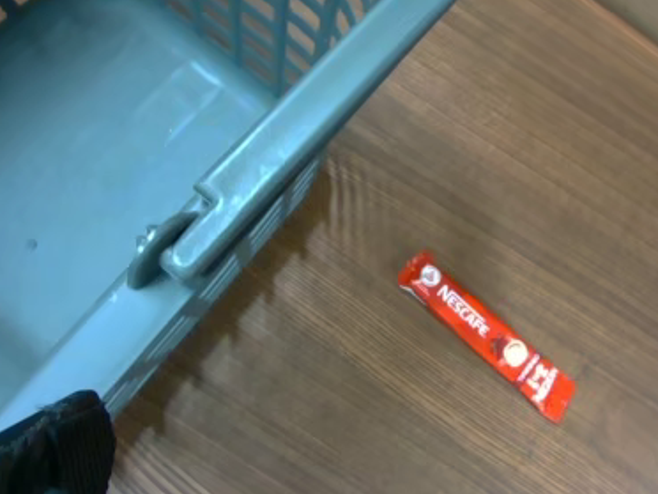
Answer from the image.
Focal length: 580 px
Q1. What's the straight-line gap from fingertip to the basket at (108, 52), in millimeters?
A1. 414 mm.

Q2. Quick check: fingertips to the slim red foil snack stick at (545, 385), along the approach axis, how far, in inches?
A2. 10.0 in.

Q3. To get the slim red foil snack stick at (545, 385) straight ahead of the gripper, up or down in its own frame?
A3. Down.

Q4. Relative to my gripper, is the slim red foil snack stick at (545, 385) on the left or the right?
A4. Right.

